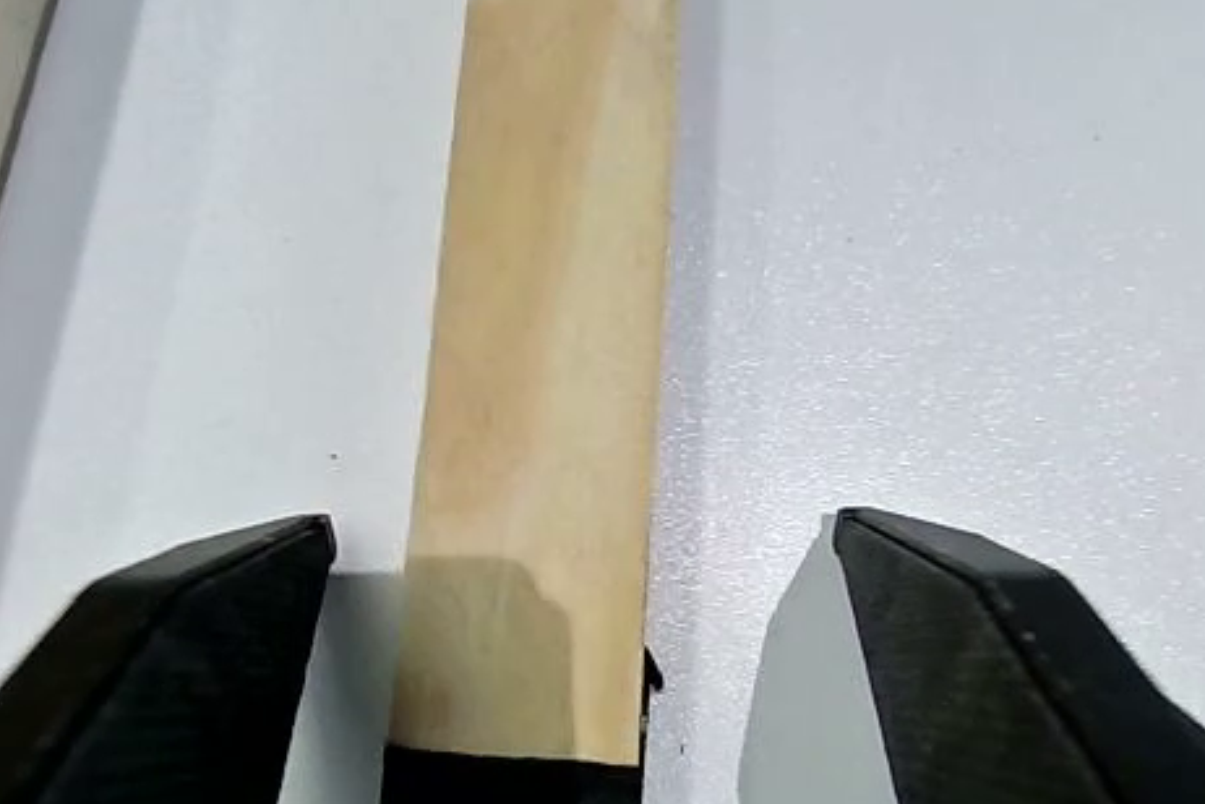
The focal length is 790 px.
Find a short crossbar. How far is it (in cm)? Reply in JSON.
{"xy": [549, 327], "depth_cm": 9.7}
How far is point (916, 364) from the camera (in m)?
0.112
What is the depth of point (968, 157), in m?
0.117
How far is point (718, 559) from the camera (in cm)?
10.9
